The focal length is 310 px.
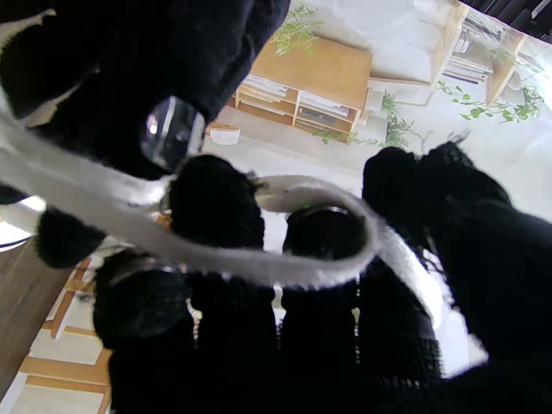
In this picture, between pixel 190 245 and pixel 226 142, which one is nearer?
pixel 190 245

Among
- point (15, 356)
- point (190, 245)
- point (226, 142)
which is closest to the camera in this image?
point (190, 245)

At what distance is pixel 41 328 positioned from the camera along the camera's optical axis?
0.34 metres

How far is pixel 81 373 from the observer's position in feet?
1.08

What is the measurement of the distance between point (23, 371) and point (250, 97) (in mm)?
525

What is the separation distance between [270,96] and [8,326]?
1.686ft

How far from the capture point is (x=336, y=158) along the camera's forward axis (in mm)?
574

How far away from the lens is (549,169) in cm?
62.6

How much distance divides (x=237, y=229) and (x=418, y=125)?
0.66 metres

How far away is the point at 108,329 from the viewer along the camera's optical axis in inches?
2.82

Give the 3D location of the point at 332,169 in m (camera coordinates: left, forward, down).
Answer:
(-0.101, 0.564, -0.066)

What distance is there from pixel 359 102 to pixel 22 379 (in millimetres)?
654

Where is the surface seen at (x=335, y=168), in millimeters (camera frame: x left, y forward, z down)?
(-108, 567, -69)

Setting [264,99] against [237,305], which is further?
[264,99]

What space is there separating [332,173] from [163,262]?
50.4 centimetres

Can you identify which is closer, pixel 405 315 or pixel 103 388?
pixel 405 315

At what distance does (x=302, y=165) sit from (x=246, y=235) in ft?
1.60

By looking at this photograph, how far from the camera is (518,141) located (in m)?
0.65

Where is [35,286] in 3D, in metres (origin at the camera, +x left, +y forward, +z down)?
(0.242, 0.317, 0.080)

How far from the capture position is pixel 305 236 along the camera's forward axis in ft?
0.28

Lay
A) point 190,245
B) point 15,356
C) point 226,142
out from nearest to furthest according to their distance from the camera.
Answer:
point 190,245 < point 15,356 < point 226,142

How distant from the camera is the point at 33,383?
321mm

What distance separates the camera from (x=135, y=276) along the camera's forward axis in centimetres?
7.6
